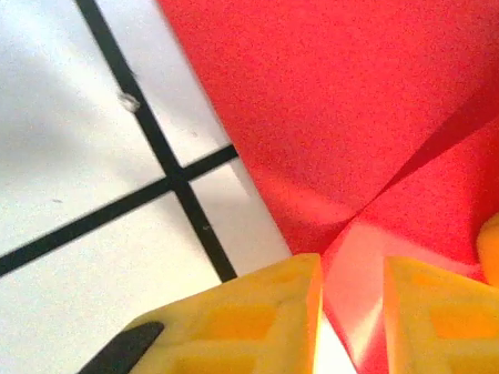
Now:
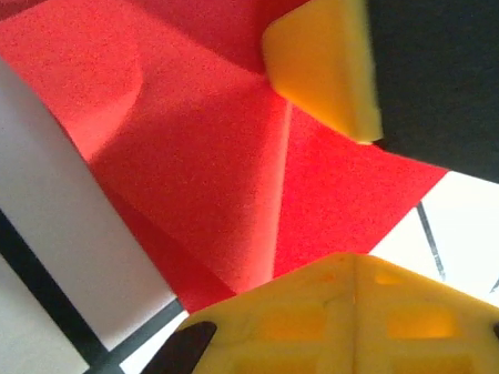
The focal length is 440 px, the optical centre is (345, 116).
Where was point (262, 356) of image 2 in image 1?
on the gripper
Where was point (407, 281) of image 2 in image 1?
on the gripper
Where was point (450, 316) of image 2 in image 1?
on the gripper
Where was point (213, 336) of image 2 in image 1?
on the gripper
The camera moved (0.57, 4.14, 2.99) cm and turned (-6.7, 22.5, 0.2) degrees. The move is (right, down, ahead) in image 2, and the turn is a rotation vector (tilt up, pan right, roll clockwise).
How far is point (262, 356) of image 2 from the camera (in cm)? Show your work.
Match in image 1: it moves with the camera, so can't triangulate
Estimated depth: about 5.9 cm
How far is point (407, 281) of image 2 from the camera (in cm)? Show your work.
Match in image 1: it moves with the camera, so can't triangulate
Estimated depth: about 7.7 cm
